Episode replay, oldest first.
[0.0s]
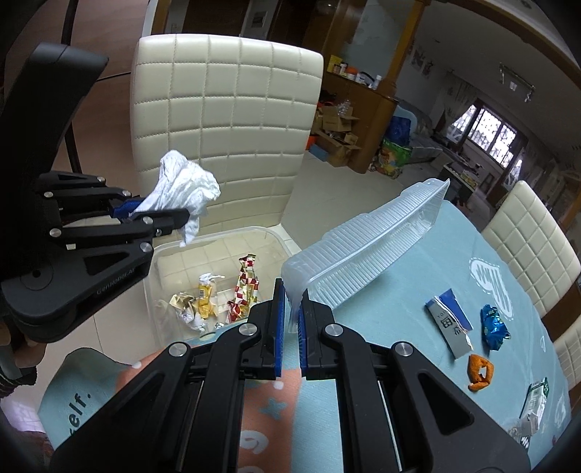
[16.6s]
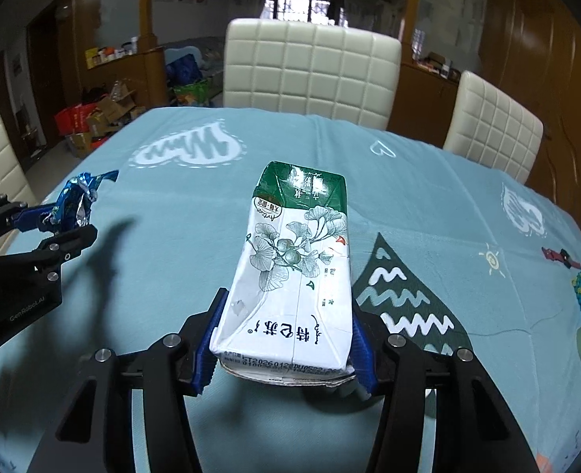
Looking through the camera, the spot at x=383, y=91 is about 45cm away.
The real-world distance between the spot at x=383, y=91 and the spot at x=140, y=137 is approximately 50cm.
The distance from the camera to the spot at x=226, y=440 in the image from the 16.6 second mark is 10cm.
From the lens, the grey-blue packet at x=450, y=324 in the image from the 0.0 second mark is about 18cm away.
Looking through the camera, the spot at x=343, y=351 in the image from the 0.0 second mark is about 6cm away.
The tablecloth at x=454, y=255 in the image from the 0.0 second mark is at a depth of 31cm.
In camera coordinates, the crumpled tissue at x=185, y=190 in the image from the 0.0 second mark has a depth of 16cm.
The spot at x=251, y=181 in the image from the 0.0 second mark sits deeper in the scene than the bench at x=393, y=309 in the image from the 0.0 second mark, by 31cm.
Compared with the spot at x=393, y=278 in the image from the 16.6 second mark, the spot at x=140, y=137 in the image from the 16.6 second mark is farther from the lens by 14cm.
